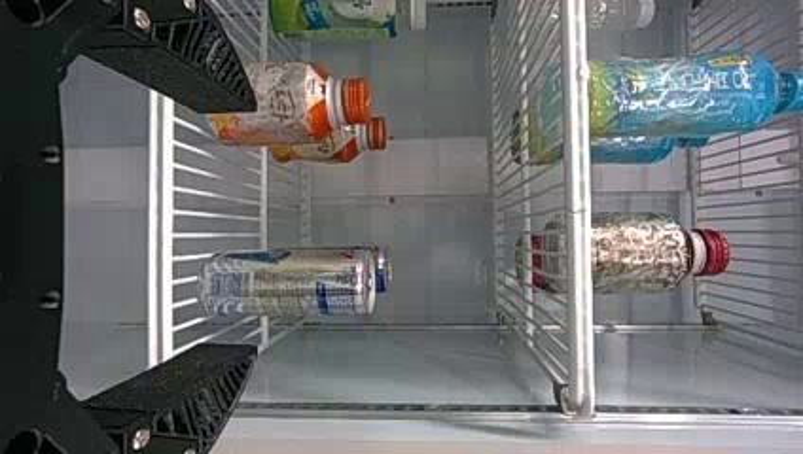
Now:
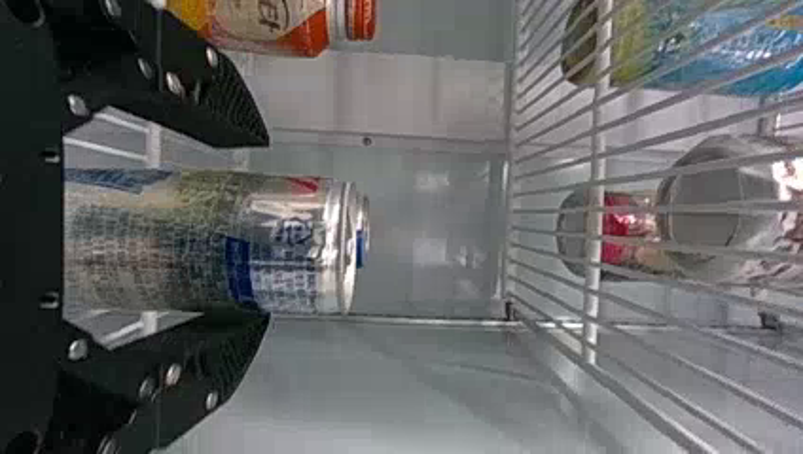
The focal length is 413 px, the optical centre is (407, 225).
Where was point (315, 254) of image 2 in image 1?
[353, 287]
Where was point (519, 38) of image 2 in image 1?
[494, 121]
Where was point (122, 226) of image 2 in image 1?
[273, 278]
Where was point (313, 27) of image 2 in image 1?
[349, 148]
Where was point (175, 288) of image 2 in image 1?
[294, 305]
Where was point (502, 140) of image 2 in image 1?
[488, 194]
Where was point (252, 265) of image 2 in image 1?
[327, 293]
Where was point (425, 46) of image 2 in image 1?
[428, 130]
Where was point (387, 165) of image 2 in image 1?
[406, 217]
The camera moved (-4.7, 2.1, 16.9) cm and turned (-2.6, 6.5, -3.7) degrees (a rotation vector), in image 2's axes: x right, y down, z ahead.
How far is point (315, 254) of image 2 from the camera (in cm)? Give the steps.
Match in image 1: (353, 287)
Lens distortion: small
With the camera's turn undone = (353, 287) rotated by (2.6, -6.5, 3.7) degrees = (302, 264)
Disparity in x = 302 − 315 = -13 px
Pixels from centre = 302 − 407 = -105 px
Depth = (focal length × move right − pixels from centre × move ahead) / disparity = (413 × (-4.7) − (-105) × 16.9) / (-13) = (-1941.1 − (-1774.5)) / (-13) = -166.6 / (-13) = 12.8 cm
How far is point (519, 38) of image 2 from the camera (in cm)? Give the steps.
Match in image 1: (494, 121)
Lens distortion: small
With the camera's turn undone = (494, 121) rotated by (2.6, -6.5, 3.7) degrees = (454, 107)
Disparity in y = 107 − 38 = 69 px
Pixels from centre = 107 − 225 = -118 px
Depth = (focal length × move down − pixels from centre × move ahead) / disparity = (413 × 2.1 − (-118) × 16.9) / 69 = (867.3 − (-1994.2)) / 69 = 2861.5 / 69 = 41.5 cm
